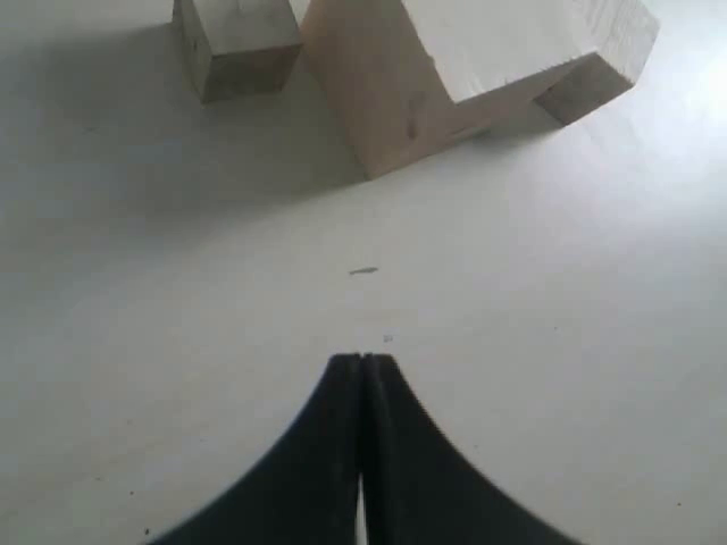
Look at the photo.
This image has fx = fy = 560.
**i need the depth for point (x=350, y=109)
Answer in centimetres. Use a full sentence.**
From the lens, point (x=350, y=109) is about 25.3 centimetres away.

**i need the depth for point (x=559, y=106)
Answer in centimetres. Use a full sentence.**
From the lens, point (x=559, y=106) is about 30.9 centimetres away.

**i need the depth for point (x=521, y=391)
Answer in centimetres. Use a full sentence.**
From the lens, point (x=521, y=391) is about 26.9 centimetres away.

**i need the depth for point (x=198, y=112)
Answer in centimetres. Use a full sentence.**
From the lens, point (x=198, y=112) is about 24.3 centimetres away.

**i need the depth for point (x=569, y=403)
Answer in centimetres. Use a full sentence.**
From the lens, point (x=569, y=403) is about 27.7 centimetres away.

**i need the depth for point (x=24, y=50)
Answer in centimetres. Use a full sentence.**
From the lens, point (x=24, y=50) is about 22.3 centimetres away.

